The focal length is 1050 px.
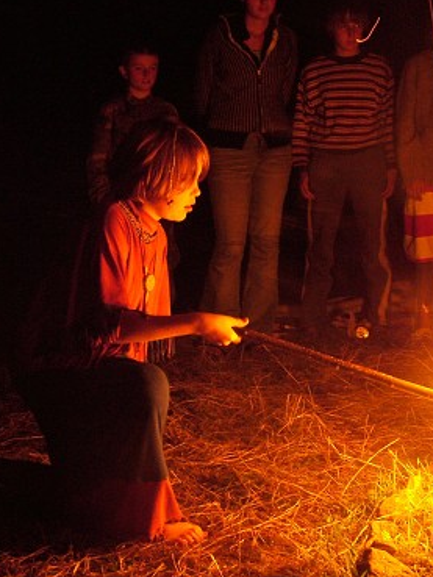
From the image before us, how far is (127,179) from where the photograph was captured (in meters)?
4.21

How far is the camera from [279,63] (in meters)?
6.79

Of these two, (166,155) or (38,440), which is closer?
(166,155)

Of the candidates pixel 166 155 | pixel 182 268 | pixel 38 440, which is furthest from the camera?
pixel 182 268

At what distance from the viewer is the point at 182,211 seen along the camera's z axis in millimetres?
4281

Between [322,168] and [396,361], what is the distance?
54.2 inches

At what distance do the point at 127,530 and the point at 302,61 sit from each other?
8.21 meters

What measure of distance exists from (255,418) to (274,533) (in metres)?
1.34

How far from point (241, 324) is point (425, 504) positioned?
1059 millimetres

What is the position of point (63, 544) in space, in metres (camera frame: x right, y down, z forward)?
(-0.59, 0.99, 4.08)

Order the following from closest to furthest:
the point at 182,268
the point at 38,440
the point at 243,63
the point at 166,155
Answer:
the point at 166,155, the point at 38,440, the point at 243,63, the point at 182,268

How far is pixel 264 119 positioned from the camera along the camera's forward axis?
676 centimetres

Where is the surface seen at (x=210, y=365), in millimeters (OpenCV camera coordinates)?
(-37, 462, 6354)

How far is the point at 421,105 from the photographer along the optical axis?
273 inches

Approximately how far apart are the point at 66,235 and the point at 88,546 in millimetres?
6632

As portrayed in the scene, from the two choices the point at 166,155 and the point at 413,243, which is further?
the point at 413,243

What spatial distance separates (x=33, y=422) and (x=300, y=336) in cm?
213

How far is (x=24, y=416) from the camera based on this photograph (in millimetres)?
5563

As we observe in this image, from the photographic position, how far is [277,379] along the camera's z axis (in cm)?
611

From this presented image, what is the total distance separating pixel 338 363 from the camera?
4.01 m

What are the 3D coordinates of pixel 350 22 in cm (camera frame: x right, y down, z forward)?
(85, -169, 666)

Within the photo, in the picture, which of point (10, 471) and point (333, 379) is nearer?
point (10, 471)

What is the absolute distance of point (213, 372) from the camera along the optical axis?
6192 millimetres
